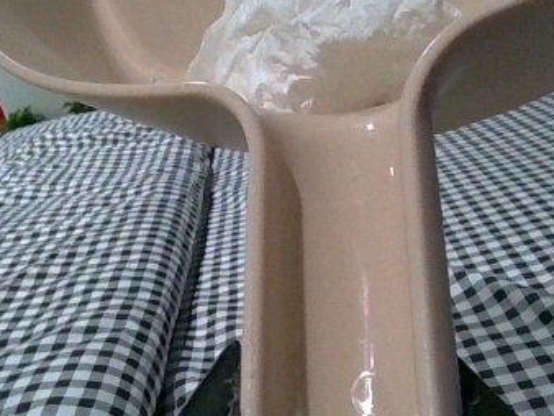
**Give the depth of the trash at column 328, row 28 relative to the camera.**
By my estimate, the trash at column 328, row 28 is 0.15 m from the camera.

**Give the depth of the spot at pixel column 390, row 359 relative to the camera.**
By my estimate, the spot at pixel column 390, row 359 is 0.09 m from the camera.

**Give the depth of the spot at pixel column 526, row 290 relative to the camera.**
By my estimate, the spot at pixel column 526, row 290 is 0.54 m from the camera.

**Give the depth of the spot at pixel column 56, row 12 relative to the camera.**
By my estimate, the spot at pixel column 56, row 12 is 0.21 m from the camera.

